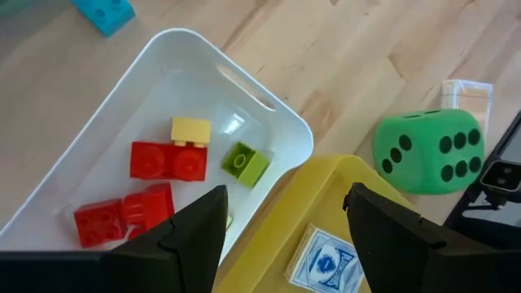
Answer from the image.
### If a zoomed-in crop is centered on the yellow block seen at 190,129 and I want it on the small red square block seen at 100,224 instead, which way do I slide the crop, left or right?
left

### If you stood in front of the camera looking at it, would the small red square block seen at 100,224 be on your left?
no

### Reading the image from its top edge downward, does the small red square block seen at 100,224 come after the shiny red block seen at 161,161?
yes

### If someone wants the gripper to touch the yellow block seen at 190,129, which way, right or left, should they move it in the camera's view?
left

### Rejecting the object shown lower in the frame, which of the small red square block seen at 100,224 or the shiny red block seen at 161,161 would be chosen?
the shiny red block

### To push the shiny red block seen at 161,161 off the nearer of the photo's left and right edges, which side of it do I poke, right or left?
right

